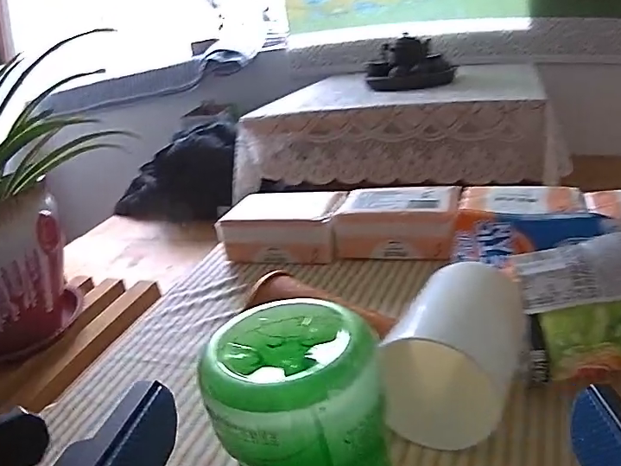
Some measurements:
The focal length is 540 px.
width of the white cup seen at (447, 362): 6.6 cm.
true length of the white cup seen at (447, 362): 10.9 cm.
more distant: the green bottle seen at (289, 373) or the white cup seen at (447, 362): The white cup.
